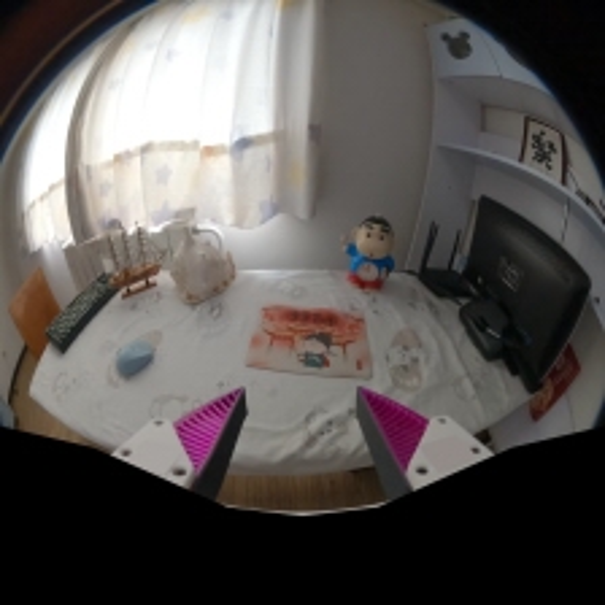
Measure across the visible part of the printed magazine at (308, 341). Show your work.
True size: about 26.5 cm
Opposite edges: (253, 337), (369, 346)
Size in the image = sqrt((369 - 253)^2 + (346 - 337)^2) = 116 px
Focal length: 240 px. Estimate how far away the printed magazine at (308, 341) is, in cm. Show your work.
Distance = focal length * true size / size in the image = 240 * 26.5 / 116 = 54.8 cm
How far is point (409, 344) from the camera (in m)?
0.535
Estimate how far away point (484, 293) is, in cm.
60.0
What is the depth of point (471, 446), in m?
0.063
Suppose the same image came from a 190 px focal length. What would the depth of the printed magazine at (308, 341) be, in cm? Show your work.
Distance = focal length * true size / size in the image = 190 * 26.5 / 116 = 43.4 cm
